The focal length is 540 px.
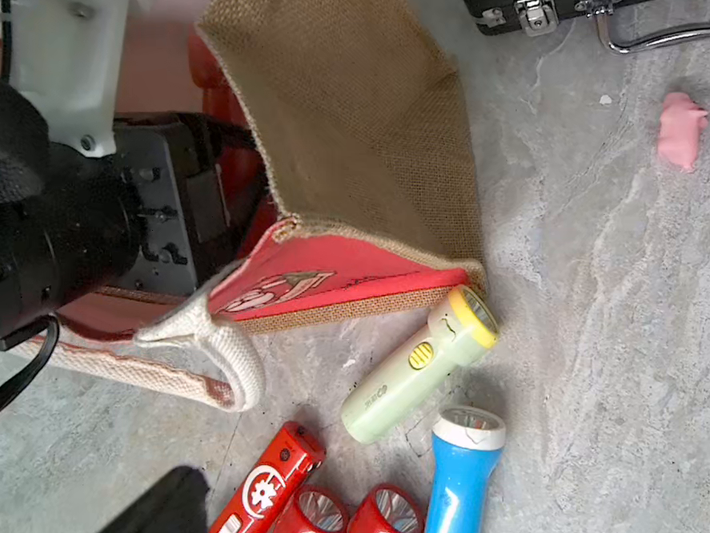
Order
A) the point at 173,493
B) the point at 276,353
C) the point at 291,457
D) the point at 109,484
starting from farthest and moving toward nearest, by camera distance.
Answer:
the point at 109,484
the point at 276,353
the point at 291,457
the point at 173,493

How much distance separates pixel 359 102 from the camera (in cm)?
32.7

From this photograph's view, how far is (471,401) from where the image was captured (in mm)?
392

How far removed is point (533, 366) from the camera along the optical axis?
37.3cm

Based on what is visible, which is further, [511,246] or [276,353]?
[276,353]

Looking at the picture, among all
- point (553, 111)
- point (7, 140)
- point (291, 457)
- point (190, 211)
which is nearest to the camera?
point (7, 140)

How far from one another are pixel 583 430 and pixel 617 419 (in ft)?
0.077

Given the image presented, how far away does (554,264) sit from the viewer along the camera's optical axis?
1.222 ft

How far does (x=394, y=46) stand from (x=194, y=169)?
0.166 meters

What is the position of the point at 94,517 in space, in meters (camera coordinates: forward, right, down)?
(0.524, -0.205, 0.187)

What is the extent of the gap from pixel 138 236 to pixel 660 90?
342 mm

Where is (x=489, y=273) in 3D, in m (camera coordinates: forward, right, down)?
(0.393, 0.101, 0.005)

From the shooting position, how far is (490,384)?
0.386 m

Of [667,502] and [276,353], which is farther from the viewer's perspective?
[276,353]

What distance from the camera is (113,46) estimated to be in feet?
0.763

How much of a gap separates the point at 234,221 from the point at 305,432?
220 millimetres

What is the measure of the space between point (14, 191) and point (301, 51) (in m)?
0.132

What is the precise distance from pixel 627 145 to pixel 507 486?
0.238 m

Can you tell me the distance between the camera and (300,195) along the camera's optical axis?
213mm

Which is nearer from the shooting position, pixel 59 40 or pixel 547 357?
pixel 59 40

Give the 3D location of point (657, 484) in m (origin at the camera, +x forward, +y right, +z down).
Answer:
(0.330, 0.192, 0.129)

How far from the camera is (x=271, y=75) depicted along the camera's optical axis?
251 millimetres

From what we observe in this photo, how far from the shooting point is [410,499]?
1.304 feet
